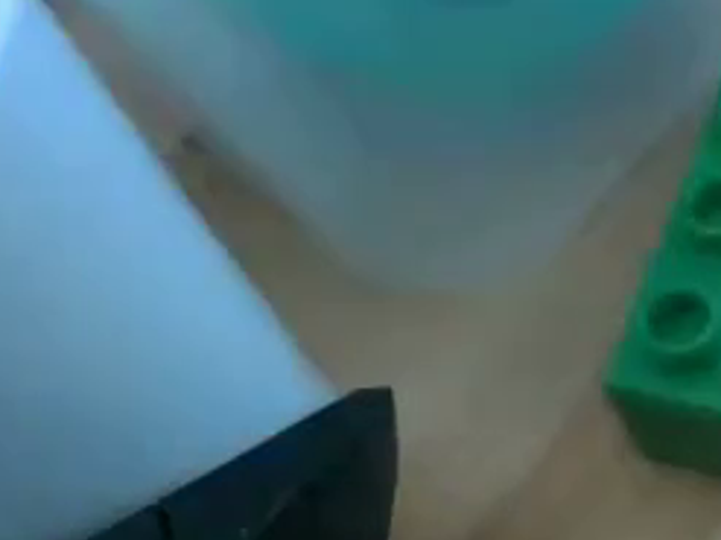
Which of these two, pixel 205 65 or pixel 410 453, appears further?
pixel 410 453

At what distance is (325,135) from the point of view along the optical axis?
12.0 centimetres

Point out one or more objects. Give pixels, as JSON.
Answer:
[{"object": "clear bin", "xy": [518, 56]}]

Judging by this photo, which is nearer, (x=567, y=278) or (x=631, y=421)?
(x=631, y=421)

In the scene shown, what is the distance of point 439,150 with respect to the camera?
0.416ft

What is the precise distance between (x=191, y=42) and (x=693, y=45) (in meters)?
0.076

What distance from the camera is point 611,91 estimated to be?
13.5 cm

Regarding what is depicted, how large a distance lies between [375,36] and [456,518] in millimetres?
62

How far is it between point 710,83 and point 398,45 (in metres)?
0.063

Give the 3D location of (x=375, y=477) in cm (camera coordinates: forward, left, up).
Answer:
(9.8, -0.2, -2.1)

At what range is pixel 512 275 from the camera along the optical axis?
0.144 meters

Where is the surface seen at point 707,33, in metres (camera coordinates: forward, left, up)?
(0.139, -0.054, 0.037)

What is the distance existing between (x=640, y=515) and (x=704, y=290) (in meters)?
0.031

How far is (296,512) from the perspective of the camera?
80 mm

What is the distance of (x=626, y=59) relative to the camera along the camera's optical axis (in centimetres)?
13.3

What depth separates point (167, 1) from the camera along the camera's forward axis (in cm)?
10.2

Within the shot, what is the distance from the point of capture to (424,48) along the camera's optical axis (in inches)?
4.47
